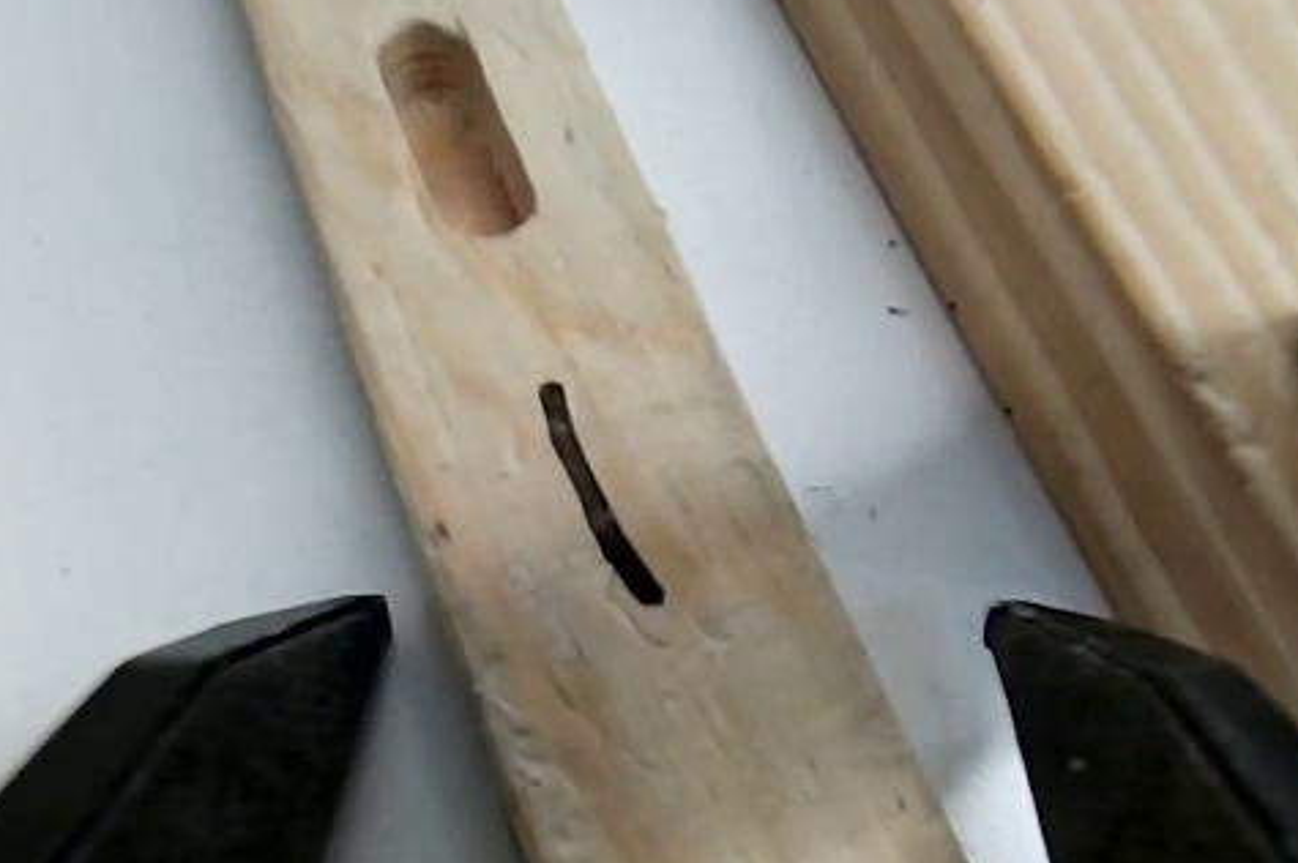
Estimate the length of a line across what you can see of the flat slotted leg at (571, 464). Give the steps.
Real size ≈ 3.8 cm
Opposite edges: (416, 536), (734, 391)
Apparent size = √((734 − 416)² + (536 − 391)²) = 349 px
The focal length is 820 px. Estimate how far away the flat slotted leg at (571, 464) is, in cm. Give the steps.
Depth = focal length × real size ÷ apparent size = 820 × 3.8 ÷ 349 = 8.9 cm
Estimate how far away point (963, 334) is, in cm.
11.9
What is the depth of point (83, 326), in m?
0.106
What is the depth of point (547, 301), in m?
0.093
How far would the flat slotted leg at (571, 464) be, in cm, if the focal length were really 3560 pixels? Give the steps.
Depth = focal length × real size ÷ apparent size = 3560 × 3.8 ÷ 349 = 38.8 cm
